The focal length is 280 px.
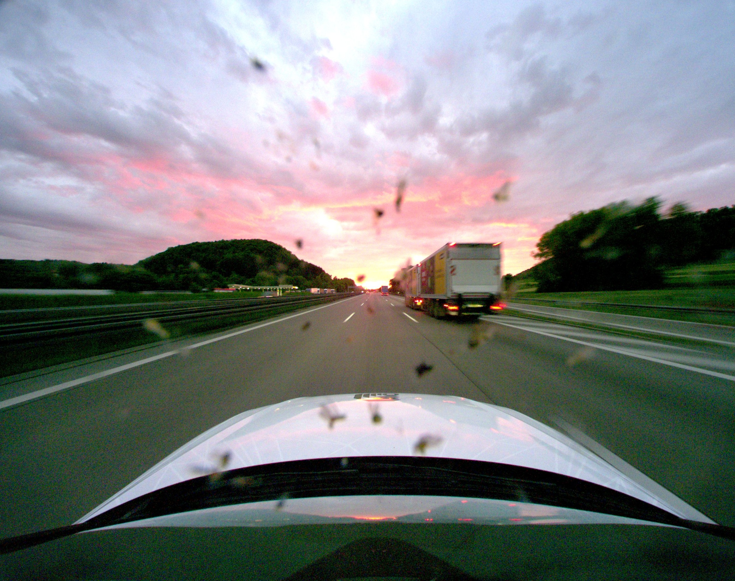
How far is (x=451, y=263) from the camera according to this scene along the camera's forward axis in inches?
479

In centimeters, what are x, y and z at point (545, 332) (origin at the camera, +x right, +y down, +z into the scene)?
(640, 161, 1019)

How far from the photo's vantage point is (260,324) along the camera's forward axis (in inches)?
566

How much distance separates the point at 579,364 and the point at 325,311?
19131 mm

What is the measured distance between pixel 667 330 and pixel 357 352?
41.2ft

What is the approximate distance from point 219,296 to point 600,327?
55139mm

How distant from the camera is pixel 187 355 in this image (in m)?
7.04

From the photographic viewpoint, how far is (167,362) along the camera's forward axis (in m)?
6.36

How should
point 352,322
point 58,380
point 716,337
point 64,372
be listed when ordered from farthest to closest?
point 352,322 > point 716,337 > point 64,372 > point 58,380

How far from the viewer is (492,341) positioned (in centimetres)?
835

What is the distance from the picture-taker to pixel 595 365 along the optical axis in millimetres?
5547

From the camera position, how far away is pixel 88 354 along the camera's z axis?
21.1 ft

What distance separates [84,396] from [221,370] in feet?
6.35

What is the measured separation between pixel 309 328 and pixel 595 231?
72.7m

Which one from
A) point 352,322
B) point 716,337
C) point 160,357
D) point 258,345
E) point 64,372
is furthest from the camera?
point 352,322

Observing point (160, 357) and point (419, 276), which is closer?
point (160, 357)

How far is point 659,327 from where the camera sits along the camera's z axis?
11780mm

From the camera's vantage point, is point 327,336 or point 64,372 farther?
point 327,336

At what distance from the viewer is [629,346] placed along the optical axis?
7.55 metres

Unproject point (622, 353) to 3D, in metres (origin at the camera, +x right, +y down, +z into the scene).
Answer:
(6.10, 1.56, 6.71)

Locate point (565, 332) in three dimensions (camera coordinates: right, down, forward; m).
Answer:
(7.16, 1.60, 10.19)

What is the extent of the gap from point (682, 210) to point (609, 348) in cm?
6505

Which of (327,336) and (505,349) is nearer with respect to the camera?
(505,349)
